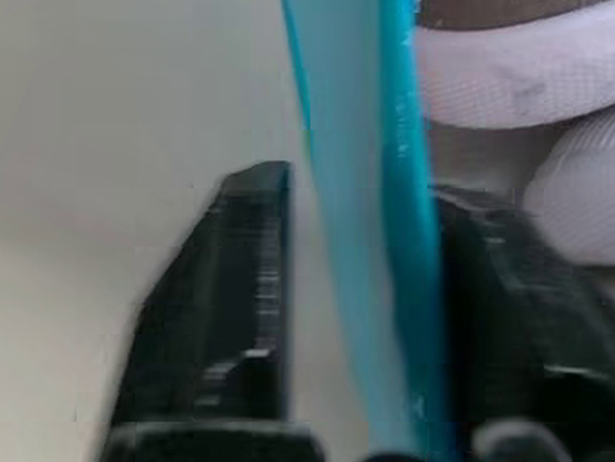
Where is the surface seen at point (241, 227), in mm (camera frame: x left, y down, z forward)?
(7, -1, 77)

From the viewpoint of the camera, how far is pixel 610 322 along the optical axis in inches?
2.64

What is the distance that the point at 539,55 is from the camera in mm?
120

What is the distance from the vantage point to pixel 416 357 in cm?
8.0

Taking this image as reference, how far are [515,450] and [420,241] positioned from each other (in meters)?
0.02

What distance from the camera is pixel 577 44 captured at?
0.387 feet

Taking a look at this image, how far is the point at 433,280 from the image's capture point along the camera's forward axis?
7.7 cm

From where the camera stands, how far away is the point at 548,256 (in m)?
0.07

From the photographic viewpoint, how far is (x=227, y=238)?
0.08 metres

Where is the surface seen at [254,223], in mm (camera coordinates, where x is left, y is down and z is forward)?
(6, -1, 77)

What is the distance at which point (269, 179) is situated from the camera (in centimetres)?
9.4

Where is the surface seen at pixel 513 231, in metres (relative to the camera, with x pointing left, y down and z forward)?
(-0.021, 0.000, 0.076)

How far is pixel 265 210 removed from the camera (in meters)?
0.08
